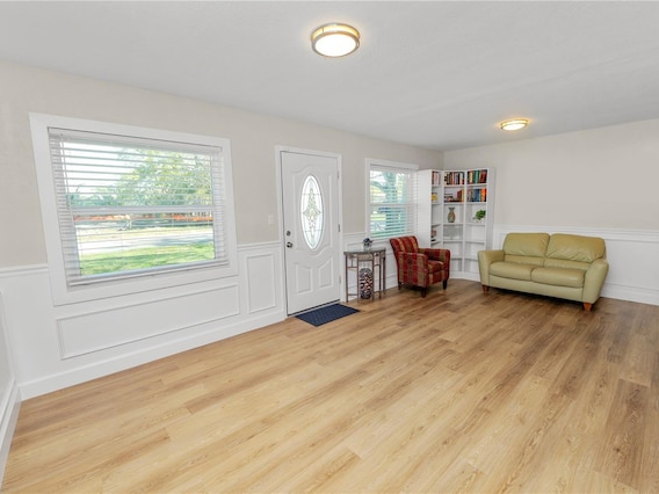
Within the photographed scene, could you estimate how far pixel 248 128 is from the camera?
3.27m

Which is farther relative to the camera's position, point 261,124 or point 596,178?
point 596,178

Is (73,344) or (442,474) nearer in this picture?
(442,474)

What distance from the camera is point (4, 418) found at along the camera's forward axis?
1.84m

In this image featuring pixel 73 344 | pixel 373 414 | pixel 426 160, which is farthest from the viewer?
pixel 426 160

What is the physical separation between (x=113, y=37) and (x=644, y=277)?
599 cm

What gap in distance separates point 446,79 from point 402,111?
87cm

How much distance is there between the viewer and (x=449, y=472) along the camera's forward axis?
1.54 metres

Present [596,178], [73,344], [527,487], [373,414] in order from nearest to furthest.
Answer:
[527,487]
[373,414]
[73,344]
[596,178]

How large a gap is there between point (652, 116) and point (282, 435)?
5193mm

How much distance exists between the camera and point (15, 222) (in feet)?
7.24

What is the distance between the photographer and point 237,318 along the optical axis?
3.33 meters

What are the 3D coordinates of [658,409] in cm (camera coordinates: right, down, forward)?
(210, 104, 194)

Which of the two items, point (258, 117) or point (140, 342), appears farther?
point (258, 117)

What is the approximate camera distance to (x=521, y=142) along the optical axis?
4.86m

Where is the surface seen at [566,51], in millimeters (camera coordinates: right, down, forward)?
(1600, -1317, 2060)

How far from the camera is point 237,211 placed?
3.25 metres

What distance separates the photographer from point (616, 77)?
2.47 metres

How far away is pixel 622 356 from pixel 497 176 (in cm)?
335

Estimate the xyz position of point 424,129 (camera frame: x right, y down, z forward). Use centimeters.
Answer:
(126, -157, 412)

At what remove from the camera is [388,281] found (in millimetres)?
4975

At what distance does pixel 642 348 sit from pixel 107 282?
4.69 meters

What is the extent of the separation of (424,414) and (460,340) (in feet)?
4.13
